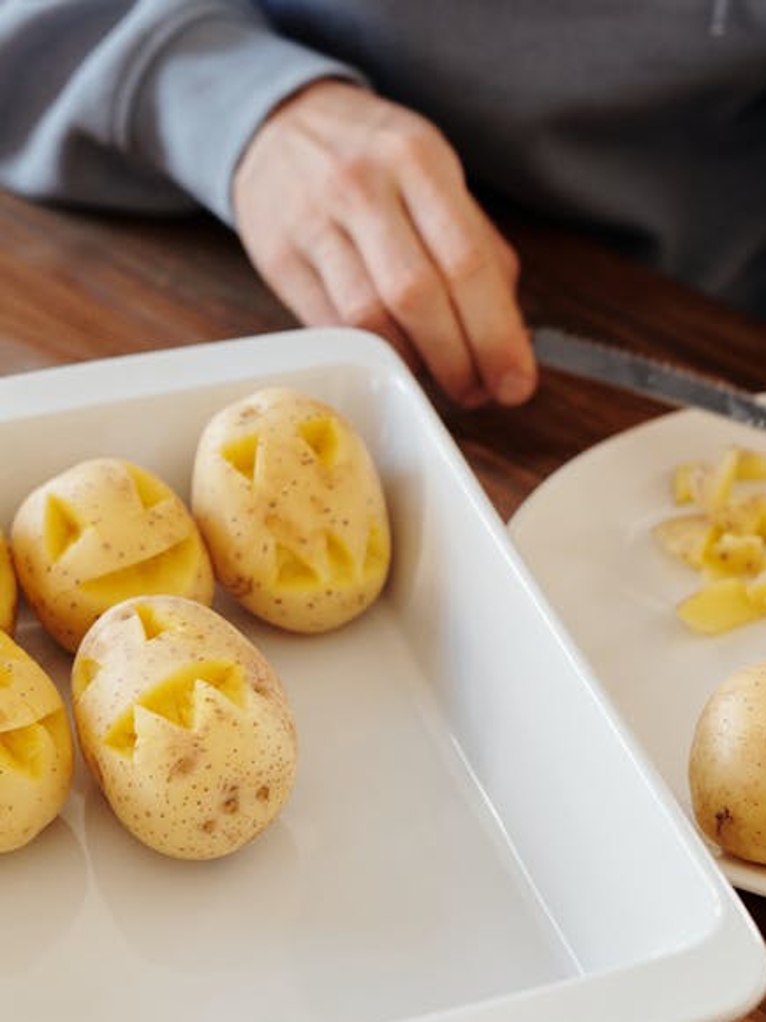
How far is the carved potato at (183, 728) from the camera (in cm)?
66.9
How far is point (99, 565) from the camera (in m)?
0.744
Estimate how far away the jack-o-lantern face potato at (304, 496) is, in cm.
77.0
